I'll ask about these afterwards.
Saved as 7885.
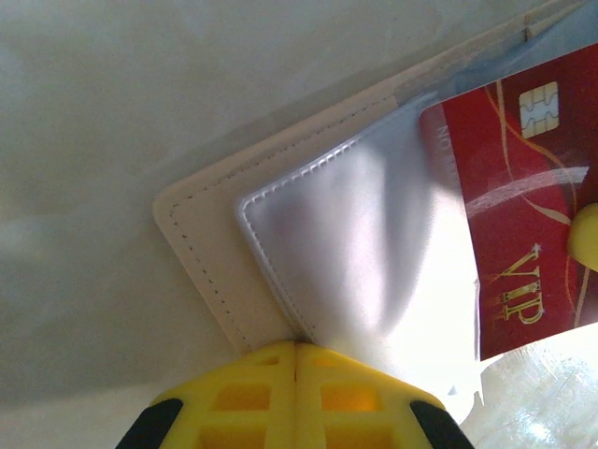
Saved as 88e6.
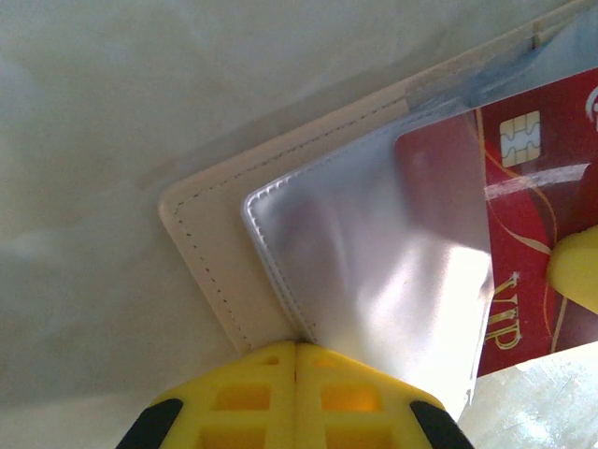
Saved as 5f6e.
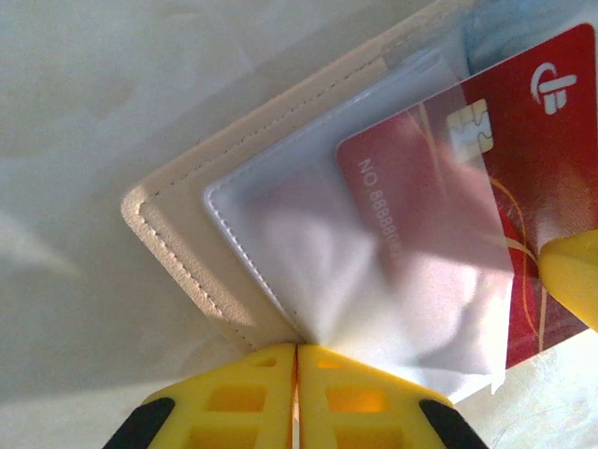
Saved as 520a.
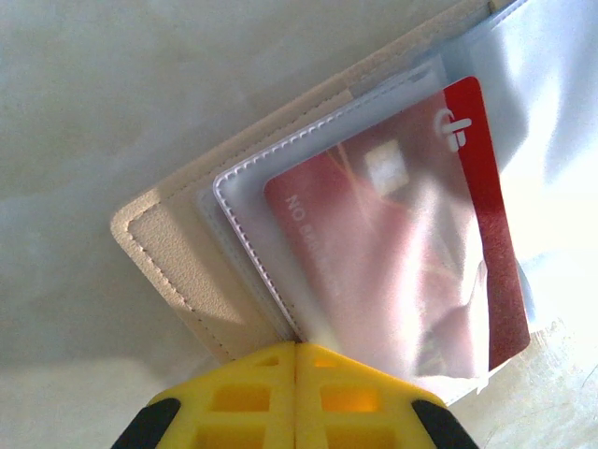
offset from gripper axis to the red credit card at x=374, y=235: right by 18 mm / up by 32 mm
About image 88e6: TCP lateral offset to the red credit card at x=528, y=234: right by 59 mm
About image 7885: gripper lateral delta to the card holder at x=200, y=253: left by 21 mm
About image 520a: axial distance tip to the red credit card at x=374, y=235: 9 mm
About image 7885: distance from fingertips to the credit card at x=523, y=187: 73 mm
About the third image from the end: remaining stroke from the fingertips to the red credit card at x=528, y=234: 14 mm
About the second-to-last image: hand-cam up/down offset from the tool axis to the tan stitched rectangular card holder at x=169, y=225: up by 40 mm
